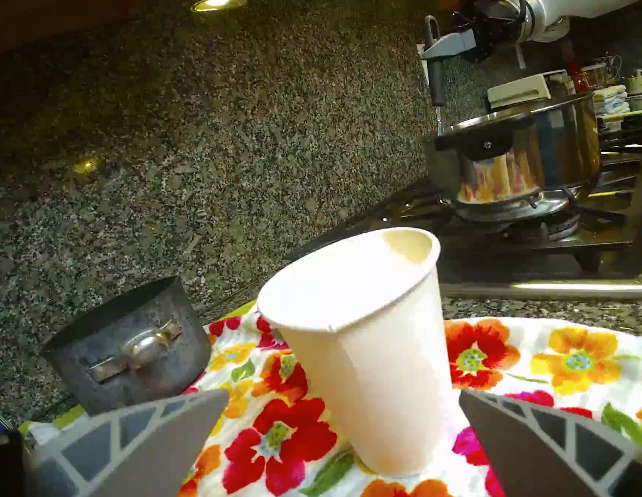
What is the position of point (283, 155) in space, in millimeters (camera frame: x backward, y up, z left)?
(-686, 174, 70)

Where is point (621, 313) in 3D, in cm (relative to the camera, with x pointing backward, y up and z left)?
(-21.5, -4.1, -20.7)

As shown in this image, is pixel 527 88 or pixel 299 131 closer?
pixel 299 131

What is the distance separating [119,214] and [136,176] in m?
0.060

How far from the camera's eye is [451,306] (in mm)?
313

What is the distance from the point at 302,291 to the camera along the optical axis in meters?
0.178

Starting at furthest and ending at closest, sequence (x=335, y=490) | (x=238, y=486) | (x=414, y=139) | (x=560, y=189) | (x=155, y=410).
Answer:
(x=414, y=139), (x=560, y=189), (x=238, y=486), (x=335, y=490), (x=155, y=410)

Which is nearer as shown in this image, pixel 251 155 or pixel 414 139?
pixel 251 155

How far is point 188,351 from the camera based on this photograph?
0.345m

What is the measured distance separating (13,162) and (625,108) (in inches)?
62.14

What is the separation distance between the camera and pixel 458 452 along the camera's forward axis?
0.542 ft

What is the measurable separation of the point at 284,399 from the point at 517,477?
0.214 m

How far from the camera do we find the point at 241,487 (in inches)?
7.56

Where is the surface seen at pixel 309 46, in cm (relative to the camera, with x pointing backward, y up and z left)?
(-73.6, 40.9, 2.4)

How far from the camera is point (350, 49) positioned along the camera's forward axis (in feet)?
2.666

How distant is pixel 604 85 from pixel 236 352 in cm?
176.5

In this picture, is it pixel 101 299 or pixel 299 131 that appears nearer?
pixel 101 299

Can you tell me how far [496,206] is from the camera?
339 millimetres

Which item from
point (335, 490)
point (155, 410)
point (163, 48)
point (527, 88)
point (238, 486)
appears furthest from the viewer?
point (527, 88)

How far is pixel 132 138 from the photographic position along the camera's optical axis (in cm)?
52.0

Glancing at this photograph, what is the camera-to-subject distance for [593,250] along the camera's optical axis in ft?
0.870

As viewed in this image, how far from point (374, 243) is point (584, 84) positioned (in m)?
1.690
